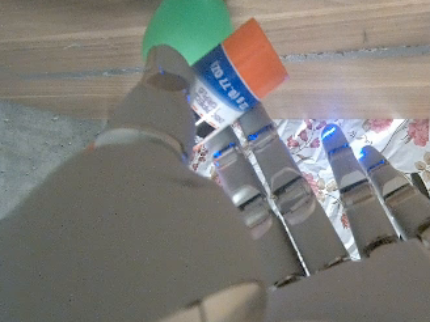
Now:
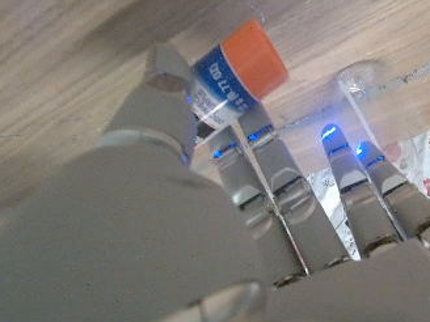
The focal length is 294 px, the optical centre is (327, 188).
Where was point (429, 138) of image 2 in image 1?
out of view
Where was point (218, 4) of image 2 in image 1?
out of view
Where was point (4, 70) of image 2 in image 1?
out of view
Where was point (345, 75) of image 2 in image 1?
out of view
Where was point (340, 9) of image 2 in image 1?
out of view
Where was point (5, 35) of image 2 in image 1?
out of view
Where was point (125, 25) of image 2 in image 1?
out of view
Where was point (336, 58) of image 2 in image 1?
out of view
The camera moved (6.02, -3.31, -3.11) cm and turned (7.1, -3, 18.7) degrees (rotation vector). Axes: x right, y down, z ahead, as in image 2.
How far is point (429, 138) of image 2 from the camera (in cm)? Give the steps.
Same point in image 1: out of view, so can't triangulate
Estimated depth ≈ 54.9 cm
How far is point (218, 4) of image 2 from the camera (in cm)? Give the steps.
Same point in image 1: out of view, so can't triangulate
Estimated depth ≈ 16.3 cm
